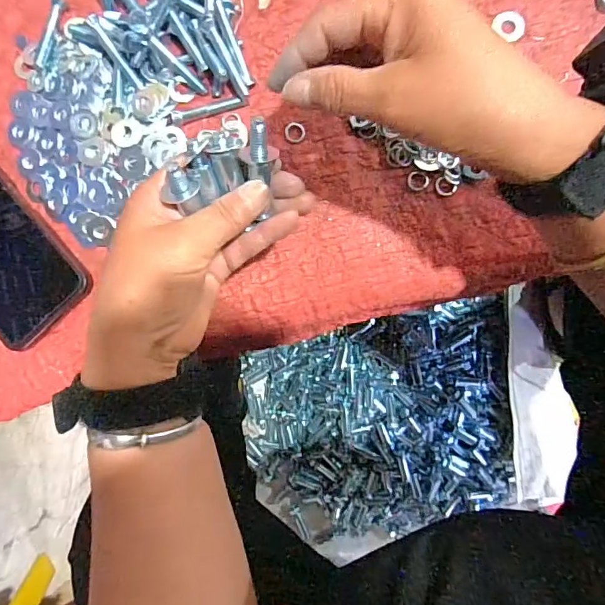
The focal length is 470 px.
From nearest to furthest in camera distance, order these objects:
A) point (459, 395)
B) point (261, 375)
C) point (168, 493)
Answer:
point (168, 493) → point (459, 395) → point (261, 375)

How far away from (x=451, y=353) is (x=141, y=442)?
0.55 m

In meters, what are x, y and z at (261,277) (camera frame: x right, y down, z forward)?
(-0.029, -0.018, 0.333)

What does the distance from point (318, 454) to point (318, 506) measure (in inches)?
3.47

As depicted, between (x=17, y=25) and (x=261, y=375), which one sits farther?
(x=261, y=375)

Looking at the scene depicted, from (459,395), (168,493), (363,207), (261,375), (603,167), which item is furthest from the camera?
(261,375)

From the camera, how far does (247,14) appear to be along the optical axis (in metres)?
0.33

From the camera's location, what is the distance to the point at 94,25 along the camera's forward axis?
0.31 m

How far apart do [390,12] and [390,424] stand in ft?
1.90

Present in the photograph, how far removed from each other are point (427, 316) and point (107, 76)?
1.707 ft

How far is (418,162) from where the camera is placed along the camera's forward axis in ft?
1.07

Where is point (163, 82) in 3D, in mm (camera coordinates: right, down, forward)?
(-104, -164, 332)

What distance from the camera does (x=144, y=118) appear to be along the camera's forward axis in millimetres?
331

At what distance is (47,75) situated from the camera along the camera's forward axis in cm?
33.7

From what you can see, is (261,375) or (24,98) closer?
(24,98)

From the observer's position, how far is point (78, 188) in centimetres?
33.2

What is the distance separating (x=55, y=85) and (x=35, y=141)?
0.04 m

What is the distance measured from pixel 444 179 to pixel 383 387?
0.42 meters

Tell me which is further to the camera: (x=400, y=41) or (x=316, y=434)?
(x=316, y=434)

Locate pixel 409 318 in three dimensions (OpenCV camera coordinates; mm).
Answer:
(153, 21, 684)

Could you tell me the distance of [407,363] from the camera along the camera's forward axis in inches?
26.85

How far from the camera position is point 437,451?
701mm

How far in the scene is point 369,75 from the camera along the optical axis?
208 mm
